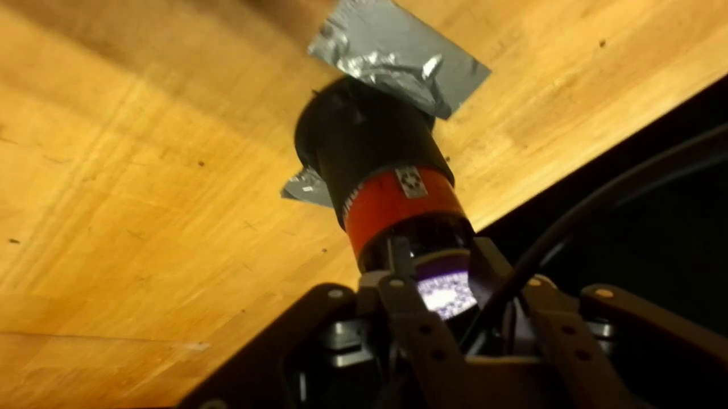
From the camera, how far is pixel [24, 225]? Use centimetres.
28.7
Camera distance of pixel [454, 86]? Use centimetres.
30.0
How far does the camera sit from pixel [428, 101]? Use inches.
11.9
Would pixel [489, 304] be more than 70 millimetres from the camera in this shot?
yes
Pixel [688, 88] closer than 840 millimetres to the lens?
yes
